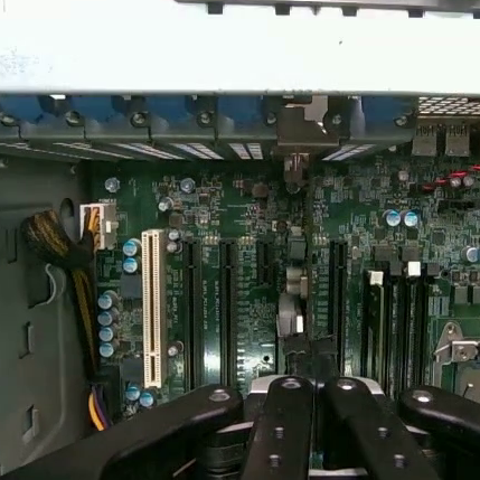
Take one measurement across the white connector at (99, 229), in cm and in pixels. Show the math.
Physical size: about 2.3 cm
Opposite edges: (99, 203), (99, 248)
Size in pixels = 248 - 203 = 45 px
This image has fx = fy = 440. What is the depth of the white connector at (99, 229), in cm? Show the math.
Depth = focal length * physical size / size in pixels = 440 * 2.3 / 45 = 22.5 cm
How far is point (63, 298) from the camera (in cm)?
22.3
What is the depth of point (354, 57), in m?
0.10
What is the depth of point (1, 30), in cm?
9.3
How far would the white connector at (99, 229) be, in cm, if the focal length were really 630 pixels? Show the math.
Depth = focal length * physical size / size in pixels = 630 * 2.3 / 45 = 32.2 cm
